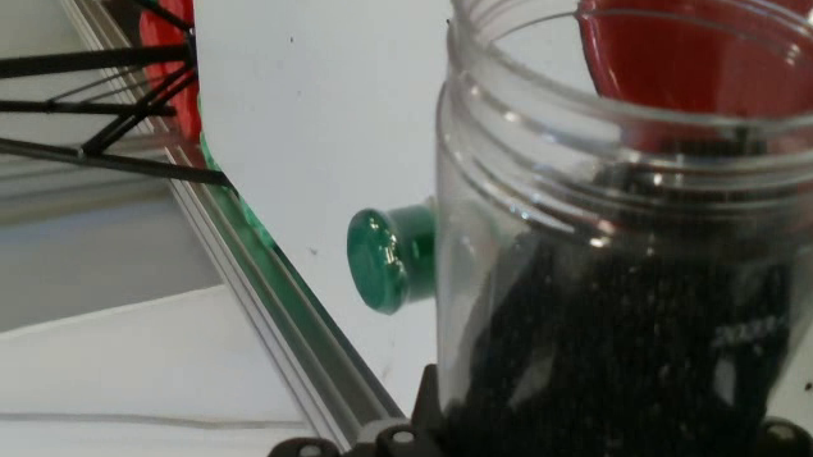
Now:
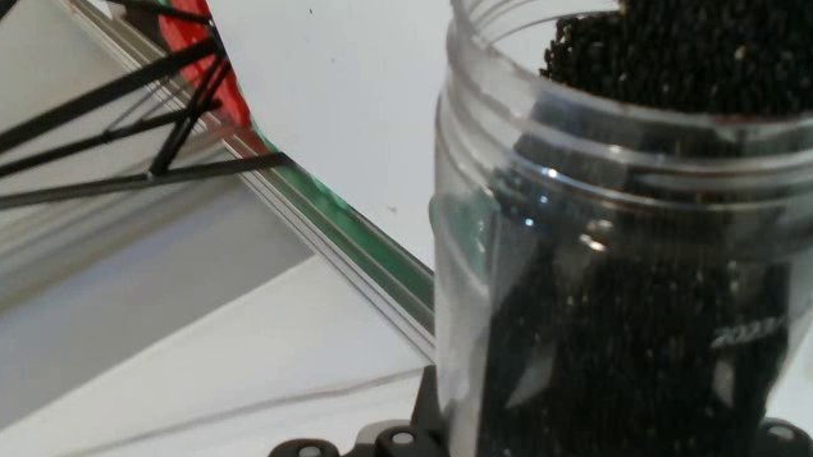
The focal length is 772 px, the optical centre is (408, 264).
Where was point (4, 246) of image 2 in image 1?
out of view
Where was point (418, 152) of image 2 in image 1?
[356, 205]
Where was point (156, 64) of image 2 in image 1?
[120, 52]
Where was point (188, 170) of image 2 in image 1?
[121, 160]
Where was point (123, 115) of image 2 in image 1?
[71, 92]
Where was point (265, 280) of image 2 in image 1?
[164, 294]
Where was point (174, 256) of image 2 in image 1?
[78, 244]
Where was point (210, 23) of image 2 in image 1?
[190, 32]
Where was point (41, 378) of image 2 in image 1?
out of view
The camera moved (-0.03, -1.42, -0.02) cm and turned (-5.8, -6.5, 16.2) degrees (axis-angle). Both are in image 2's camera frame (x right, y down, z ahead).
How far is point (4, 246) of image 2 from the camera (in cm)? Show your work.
Match in image 1: out of view, so can't triangulate
Depth by eye: about 105.2 cm
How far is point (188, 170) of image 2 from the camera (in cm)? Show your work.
Match in image 1: (121, 160)
Lens distortion: small
With the camera's turn undone = (121, 160) rotated by (5.8, 6.5, -16.2) degrees = (185, 156)
Disparity in y = 156 - 170 = -14 px
Pixels from centre = 156 - 264 = -108 px
Depth = (focal length * move down - pixels from centre * move ahead) / disparity = (772 * (-1.42) - (-108) * (-0.02)) / (-14) = (-1096.24 - 2.16) / (-14) = -1098.4 / (-14) = 78.5 cm
